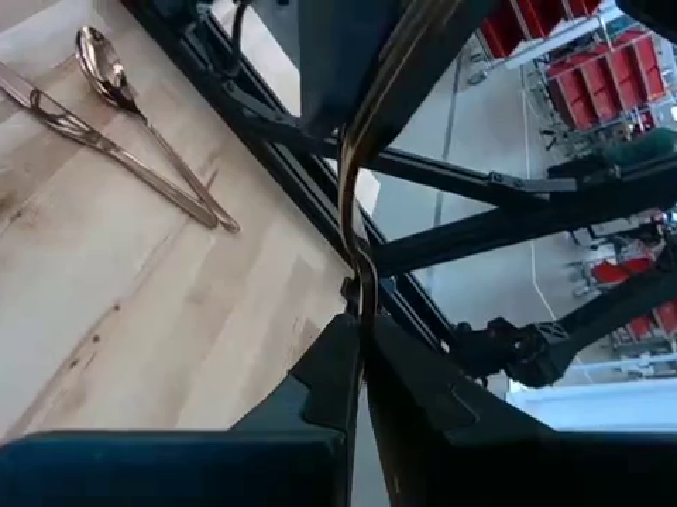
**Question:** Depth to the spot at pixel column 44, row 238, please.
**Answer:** Roughly 11.4 inches from the viewpoint.

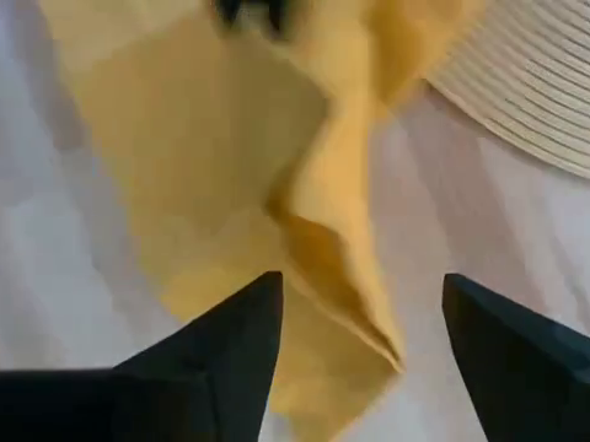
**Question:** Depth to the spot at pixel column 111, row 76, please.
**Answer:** Roughly 8.6 inches from the viewpoint.

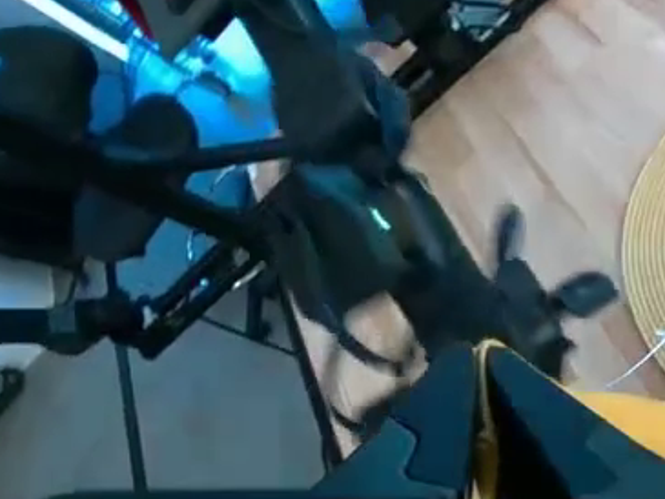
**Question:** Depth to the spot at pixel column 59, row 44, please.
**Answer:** Roughly 67.3 inches from the viewpoint.

